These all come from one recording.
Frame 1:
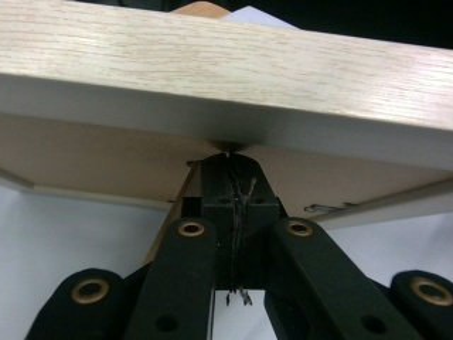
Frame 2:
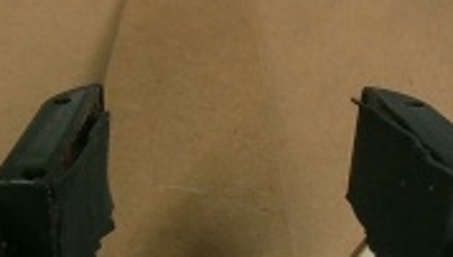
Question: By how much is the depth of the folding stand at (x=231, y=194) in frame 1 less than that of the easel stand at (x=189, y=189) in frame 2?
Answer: 0.067m.

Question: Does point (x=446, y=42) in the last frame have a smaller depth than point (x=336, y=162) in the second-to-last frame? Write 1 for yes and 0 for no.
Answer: 0

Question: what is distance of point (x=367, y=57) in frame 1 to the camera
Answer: Roughly 0.095m.

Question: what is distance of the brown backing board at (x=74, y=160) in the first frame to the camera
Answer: Roughly 0.171m.

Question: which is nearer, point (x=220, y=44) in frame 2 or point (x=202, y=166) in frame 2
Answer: Point (x=202, y=166) in frame 2.

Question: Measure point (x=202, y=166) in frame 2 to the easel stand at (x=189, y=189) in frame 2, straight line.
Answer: Roughly 0.008m.

